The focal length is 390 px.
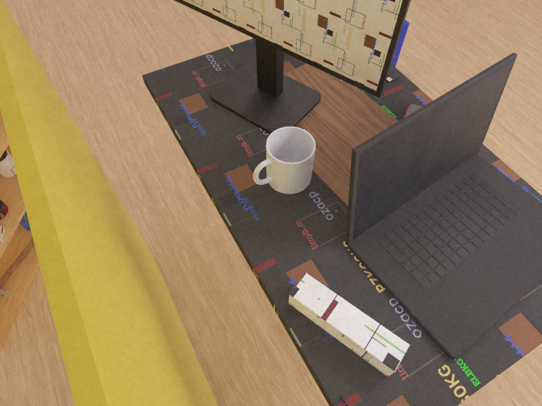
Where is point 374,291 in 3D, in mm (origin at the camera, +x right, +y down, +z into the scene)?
(173, 149, 646)

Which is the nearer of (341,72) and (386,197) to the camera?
(386,197)

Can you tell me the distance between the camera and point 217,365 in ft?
4.479

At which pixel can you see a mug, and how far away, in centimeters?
(288, 151), 78.1 centimeters

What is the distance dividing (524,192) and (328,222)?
383mm

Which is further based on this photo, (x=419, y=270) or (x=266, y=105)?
(x=266, y=105)

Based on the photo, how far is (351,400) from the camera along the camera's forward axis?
1.828 feet

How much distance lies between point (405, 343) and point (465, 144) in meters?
0.392

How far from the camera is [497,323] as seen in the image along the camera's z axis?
0.618 m

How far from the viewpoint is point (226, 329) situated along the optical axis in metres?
1.432

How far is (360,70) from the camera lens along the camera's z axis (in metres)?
0.675

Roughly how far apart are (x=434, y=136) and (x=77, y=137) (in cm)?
74.2

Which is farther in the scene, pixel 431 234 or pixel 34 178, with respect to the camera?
pixel 431 234

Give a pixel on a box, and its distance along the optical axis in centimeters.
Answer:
[349, 325], 57.4 centimeters

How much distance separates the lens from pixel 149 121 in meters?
2.018

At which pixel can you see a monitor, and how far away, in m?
(308, 37), 0.698 m

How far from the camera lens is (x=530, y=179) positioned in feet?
5.945

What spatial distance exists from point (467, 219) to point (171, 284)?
1.150 m

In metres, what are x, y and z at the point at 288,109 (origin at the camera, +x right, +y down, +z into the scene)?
(0.039, -0.209, 0.867)

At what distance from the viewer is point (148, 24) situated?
2495mm

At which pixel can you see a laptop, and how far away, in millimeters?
(445,216), 713 millimeters
